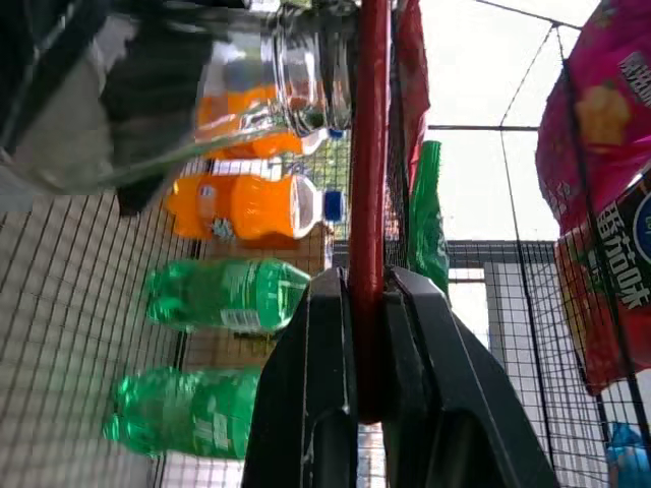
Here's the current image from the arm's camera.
I want to know how far point (307, 297) is from point (619, 229). [centimetres] Roughly is fine. Answer in a sentence. -> distance from point (307, 297) to point (619, 229) is roughly 27 centimeters
Work out how far the opener at (368, 202) is from the camera's viewpoint. [centimetres] Roughly is fine. Answer in a sentence. -> The estimated depth of the opener at (368, 202) from the camera is 8 centimeters.
Estimate, in the real 3D scene, the distance from point (230, 229) to the opener at (368, 202). [centimetres] Roughly is fine. Answer in a sentence. -> Point (230, 229) and the opener at (368, 202) sit about 28 centimeters from each other.
What's the camera's distance to point (99, 342) (centimetres)? Roughly is fine. Answer in a sentence. -> Point (99, 342) has a depth from the camera of 27 centimeters.
Is distance camera to point (307, 297) smaller than 10 centimeters? Reply YES or NO. -> YES.
Depth estimate for point (230, 229), please. [centimetres] Roughly is fine. Answer in a sentence. -> The z-distance from the camera to point (230, 229) is 35 centimeters.
Given point (112, 324) and point (276, 198), return the one farther from the camera. Answer in a sentence. -> Of point (112, 324) and point (276, 198), the more remote from the camera is point (276, 198).
